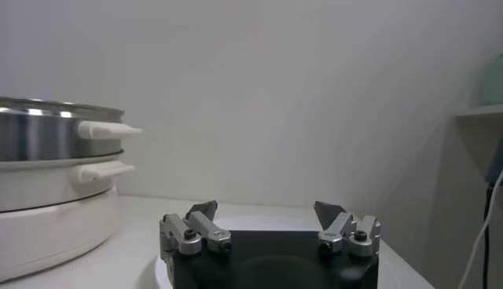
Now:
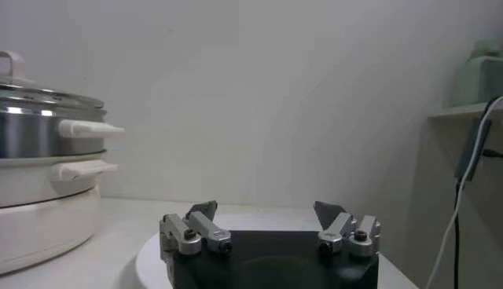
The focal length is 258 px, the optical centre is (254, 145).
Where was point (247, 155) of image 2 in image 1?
[263, 154]
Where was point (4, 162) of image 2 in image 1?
[25, 164]
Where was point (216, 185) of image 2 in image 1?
[231, 185]
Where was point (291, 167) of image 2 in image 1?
[308, 167]
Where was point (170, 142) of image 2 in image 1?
[185, 141]
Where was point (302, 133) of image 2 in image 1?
[319, 133]
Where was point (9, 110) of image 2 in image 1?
[29, 112]
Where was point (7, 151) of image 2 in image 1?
[28, 153]
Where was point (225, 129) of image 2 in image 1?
[241, 128]
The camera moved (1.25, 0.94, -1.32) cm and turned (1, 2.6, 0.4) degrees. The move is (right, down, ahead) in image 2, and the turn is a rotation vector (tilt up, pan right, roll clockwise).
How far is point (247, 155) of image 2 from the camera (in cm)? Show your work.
Same point in image 1: (263, 154)
Lens distortion: small
Corrected for the turn = (263, 154) rotated by (-1, -2.6, -0.4) degrees = (251, 158)
Shift in x = 251 - 247 = 4 px, too small to triangulate
Depth ≈ 71.0 cm
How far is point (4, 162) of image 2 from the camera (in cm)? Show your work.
Same point in image 1: (25, 164)
Lens distortion: small
Corrected for the turn = (25, 164) rotated by (-1, -2.6, -0.4) degrees = (3, 171)
Shift in y = 171 - 162 = 9 px, too small to triangulate
Depth ≈ 30.0 cm
